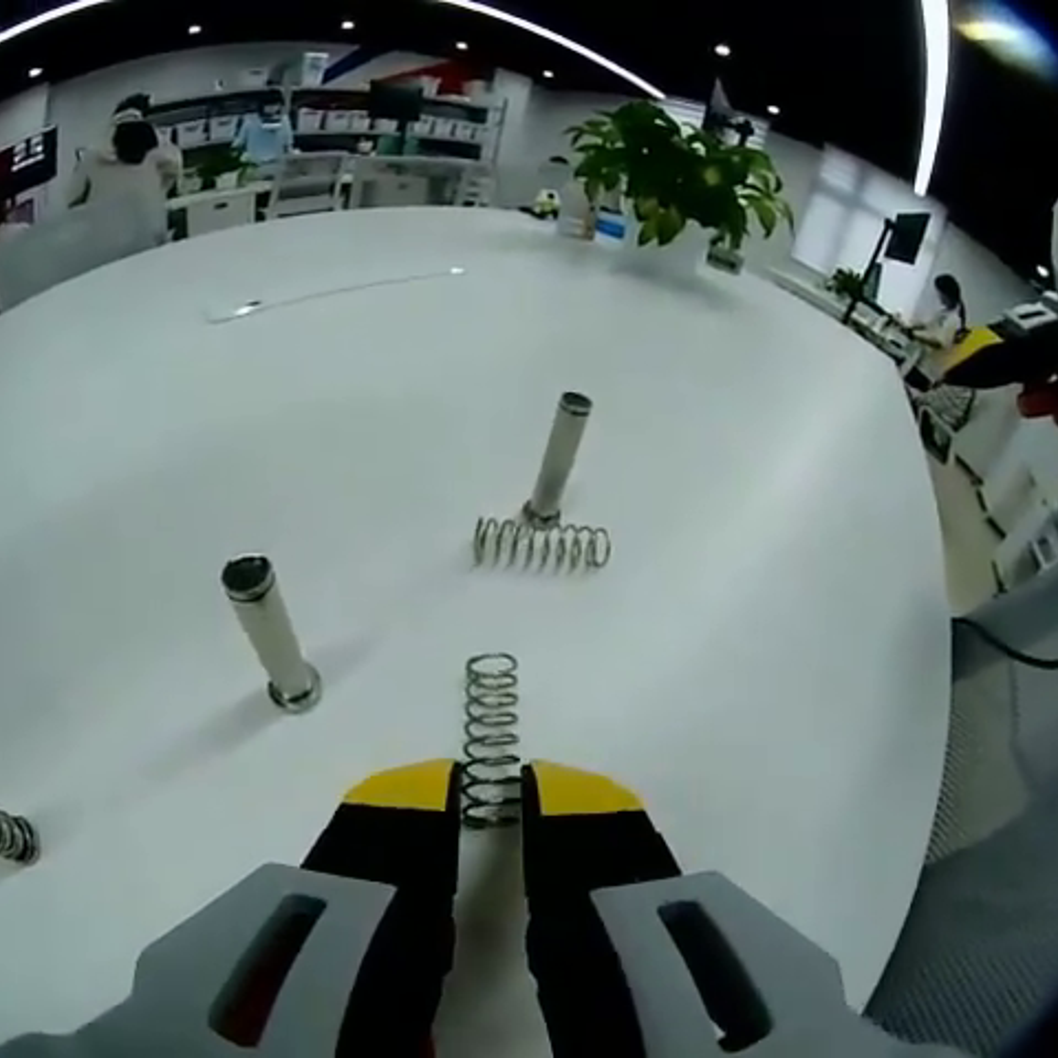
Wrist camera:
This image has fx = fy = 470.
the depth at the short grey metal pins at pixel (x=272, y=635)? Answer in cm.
10 cm
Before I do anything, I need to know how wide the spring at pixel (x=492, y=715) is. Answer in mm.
16 mm
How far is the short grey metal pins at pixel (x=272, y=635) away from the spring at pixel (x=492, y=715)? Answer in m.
0.07 m
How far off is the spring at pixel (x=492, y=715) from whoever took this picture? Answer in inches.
5 in
